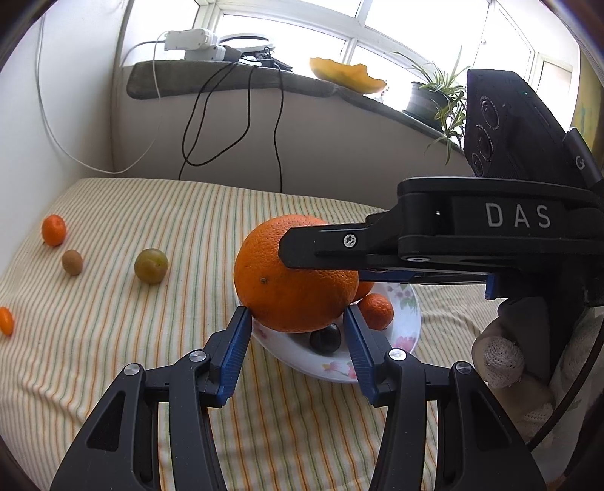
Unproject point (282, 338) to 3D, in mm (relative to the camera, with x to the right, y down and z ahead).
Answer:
(-11, 64, 163)

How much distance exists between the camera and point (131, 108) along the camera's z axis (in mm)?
310

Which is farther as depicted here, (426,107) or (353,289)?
(426,107)

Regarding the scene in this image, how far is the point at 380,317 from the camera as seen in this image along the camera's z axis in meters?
0.177

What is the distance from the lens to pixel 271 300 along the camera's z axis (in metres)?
0.112

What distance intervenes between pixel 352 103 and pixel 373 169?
16.9 centimetres

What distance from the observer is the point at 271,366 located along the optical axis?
0.160 metres

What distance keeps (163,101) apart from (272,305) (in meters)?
0.450

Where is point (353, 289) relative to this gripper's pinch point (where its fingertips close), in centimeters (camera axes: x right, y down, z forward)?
(3.0, -1.4, -1.0)

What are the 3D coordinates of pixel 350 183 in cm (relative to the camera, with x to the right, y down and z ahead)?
(12.4, -16.0, 52.4)

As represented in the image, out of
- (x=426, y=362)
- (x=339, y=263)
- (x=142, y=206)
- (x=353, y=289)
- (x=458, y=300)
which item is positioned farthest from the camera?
(x=458, y=300)

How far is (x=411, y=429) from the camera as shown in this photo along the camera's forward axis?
41 mm

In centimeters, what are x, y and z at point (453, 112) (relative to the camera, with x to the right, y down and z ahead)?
(35.0, -31.1, 36.4)

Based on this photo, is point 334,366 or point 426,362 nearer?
point 334,366

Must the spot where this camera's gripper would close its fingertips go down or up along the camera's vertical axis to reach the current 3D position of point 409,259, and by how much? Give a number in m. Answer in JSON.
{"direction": "up", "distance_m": 0.033}

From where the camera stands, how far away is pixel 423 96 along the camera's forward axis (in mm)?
445

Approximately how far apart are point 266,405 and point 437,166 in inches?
25.65

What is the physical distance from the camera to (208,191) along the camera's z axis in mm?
308

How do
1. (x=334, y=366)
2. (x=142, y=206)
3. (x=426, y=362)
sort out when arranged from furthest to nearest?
(x=142, y=206), (x=426, y=362), (x=334, y=366)

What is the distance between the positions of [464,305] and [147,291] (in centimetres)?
39.9

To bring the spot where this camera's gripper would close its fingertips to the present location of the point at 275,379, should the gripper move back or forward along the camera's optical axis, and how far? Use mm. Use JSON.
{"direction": "forward", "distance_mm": 22}

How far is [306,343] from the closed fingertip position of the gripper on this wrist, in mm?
56

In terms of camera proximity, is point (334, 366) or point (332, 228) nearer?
point (332, 228)

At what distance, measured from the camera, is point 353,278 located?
0.392 ft

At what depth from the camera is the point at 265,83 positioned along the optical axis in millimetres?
343

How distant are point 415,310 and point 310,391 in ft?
0.412

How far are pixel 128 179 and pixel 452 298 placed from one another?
52.6cm
